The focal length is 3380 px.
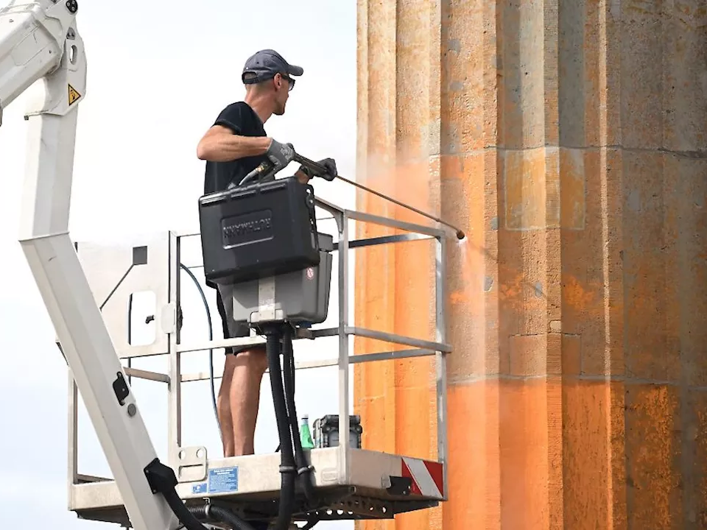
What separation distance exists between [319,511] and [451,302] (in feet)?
11.5

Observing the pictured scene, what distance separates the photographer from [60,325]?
17.1 meters

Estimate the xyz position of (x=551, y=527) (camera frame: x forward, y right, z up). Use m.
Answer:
(21.44, 1.26, -1.67)

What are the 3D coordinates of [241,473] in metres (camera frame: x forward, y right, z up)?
(18.29, -0.60, -1.13)

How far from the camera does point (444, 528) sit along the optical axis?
863 inches

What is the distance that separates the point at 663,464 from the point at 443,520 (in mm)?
1478

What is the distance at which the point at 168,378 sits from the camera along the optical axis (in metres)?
20.2

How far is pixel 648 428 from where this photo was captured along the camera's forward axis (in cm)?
2200

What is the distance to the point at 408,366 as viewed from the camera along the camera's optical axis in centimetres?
2294

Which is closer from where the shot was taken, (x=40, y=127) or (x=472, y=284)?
(x=40, y=127)

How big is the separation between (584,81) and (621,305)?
161 centimetres

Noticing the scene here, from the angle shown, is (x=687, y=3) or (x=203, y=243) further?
(x=687, y=3)

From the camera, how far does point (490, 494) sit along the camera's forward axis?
21724 mm

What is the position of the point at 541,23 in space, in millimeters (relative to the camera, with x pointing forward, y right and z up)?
(22663, 1263, 1619)

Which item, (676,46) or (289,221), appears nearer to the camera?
(289,221)

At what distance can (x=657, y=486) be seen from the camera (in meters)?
21.8

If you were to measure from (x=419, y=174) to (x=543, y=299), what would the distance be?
1.55 m

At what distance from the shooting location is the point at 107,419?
1724 centimetres

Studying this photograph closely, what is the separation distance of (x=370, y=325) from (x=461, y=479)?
1.75 meters

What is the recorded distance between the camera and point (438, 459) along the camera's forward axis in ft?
65.6

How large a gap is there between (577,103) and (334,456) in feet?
17.6
